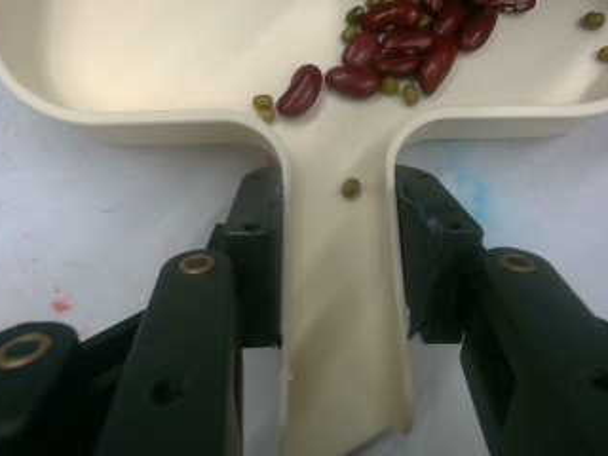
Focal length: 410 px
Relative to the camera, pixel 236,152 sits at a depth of 115 mm.
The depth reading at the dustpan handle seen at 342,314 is 93 mm.
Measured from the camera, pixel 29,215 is 118 mm away.
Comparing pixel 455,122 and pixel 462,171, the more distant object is pixel 462,171.
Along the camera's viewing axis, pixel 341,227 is 98 mm out.
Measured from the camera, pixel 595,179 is 112 mm away.
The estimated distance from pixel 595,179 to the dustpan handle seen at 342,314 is 81 mm.
